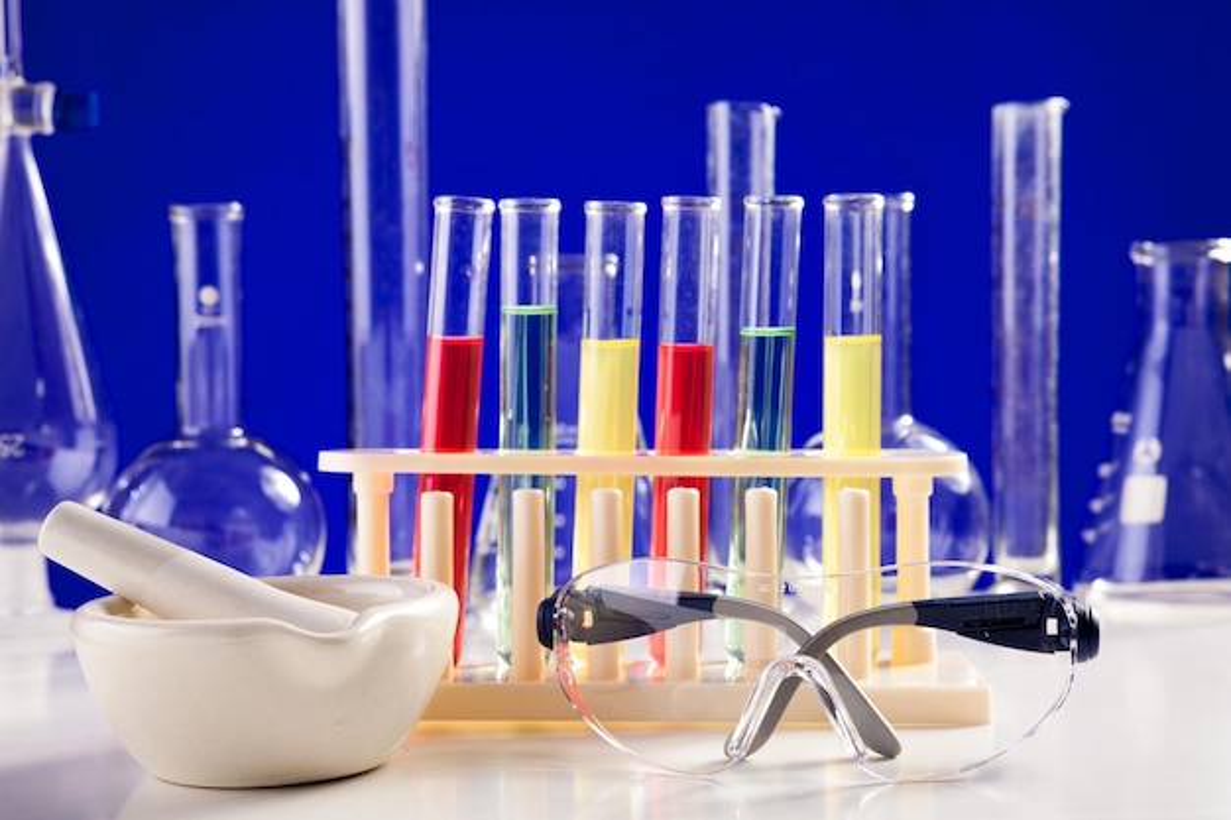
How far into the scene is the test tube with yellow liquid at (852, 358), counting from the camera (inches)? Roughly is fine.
The test tube with yellow liquid at (852, 358) sits about 34 inches away.
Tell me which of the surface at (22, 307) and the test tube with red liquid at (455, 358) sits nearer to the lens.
Going with the test tube with red liquid at (455, 358).
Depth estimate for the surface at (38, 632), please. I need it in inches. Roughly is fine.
Close to 41 inches.
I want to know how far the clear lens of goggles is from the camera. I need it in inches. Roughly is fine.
Close to 32 inches.
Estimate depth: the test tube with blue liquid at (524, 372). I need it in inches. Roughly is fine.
The depth is 34 inches.
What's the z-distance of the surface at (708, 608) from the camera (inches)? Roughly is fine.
I'd say 33 inches.
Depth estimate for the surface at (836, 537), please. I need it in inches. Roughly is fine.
Its depth is about 34 inches.
